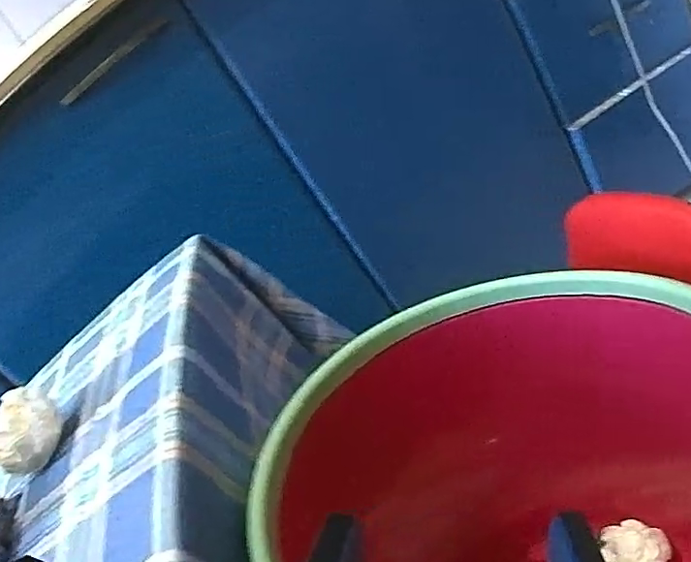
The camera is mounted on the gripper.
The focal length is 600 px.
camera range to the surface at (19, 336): 68cm.
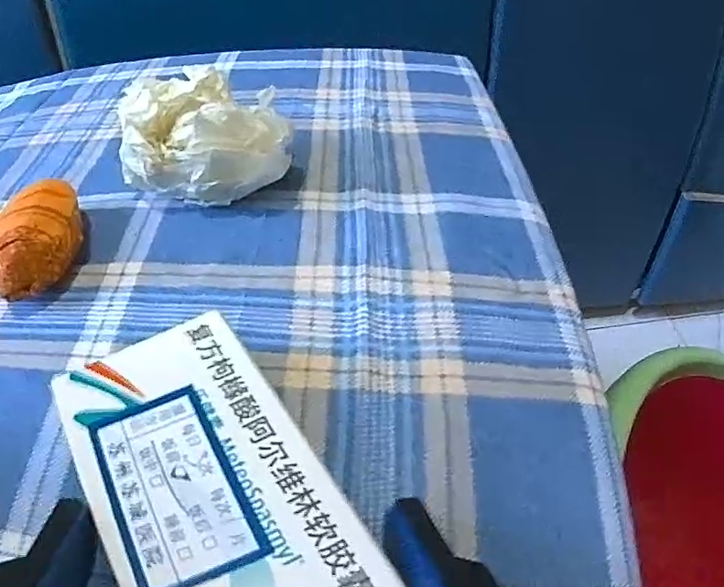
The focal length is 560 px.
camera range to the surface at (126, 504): 10cm.
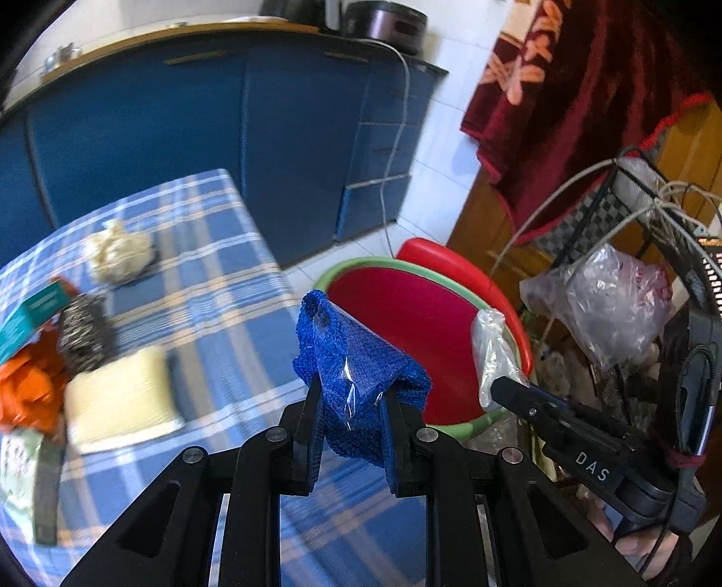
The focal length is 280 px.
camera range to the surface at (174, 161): 43cm.
